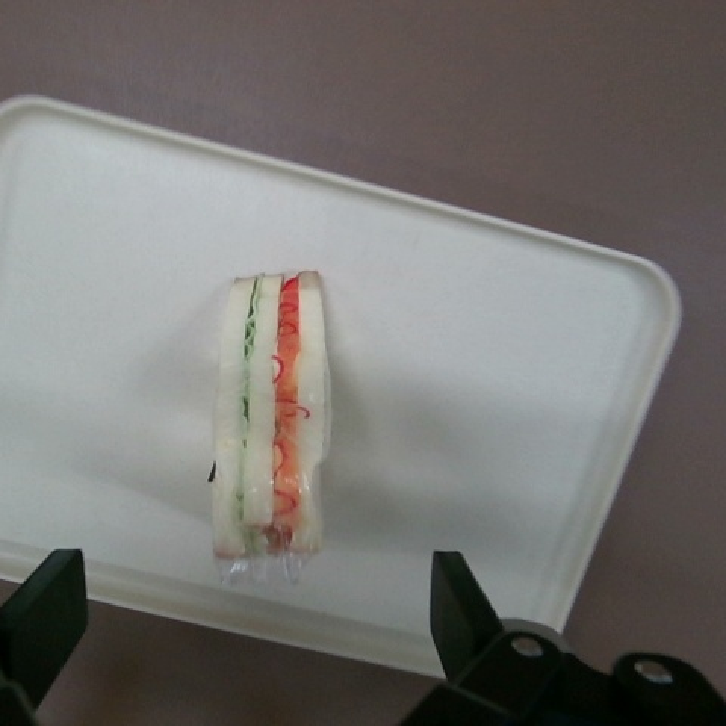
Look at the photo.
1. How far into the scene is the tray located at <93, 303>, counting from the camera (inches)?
Approximately 12.5 in.
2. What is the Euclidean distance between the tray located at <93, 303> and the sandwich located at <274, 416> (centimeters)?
13.2 cm
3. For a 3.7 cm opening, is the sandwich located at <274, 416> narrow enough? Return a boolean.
False
